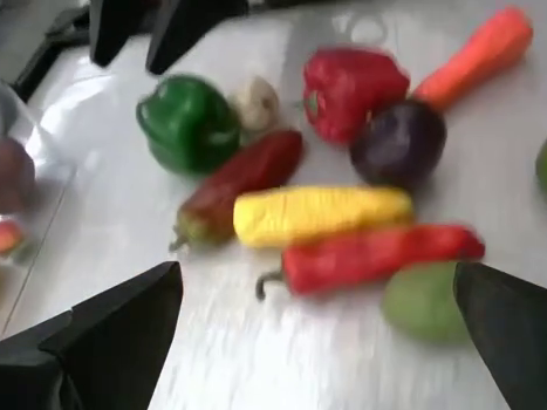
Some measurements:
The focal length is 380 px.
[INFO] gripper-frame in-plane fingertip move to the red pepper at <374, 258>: 4.2 cm right, 4.4 cm down
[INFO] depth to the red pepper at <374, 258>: 22.1 cm
